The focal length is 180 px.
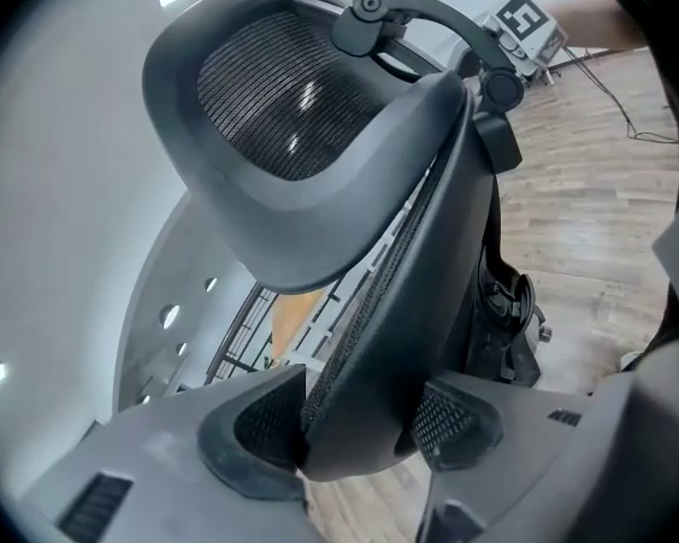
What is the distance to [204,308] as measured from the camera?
17.197 ft

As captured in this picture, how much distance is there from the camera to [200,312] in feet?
16.756

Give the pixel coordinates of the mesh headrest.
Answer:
[287, 102]

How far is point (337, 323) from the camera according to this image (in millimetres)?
2199

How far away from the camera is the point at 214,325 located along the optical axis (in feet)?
17.606

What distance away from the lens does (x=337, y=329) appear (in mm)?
2155

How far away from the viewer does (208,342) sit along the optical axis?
5.112m

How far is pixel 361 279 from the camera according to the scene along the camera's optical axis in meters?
2.251

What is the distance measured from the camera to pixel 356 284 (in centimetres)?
227.4

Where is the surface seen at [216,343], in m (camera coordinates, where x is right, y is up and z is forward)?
(-4.149, -2.380, 5.213)
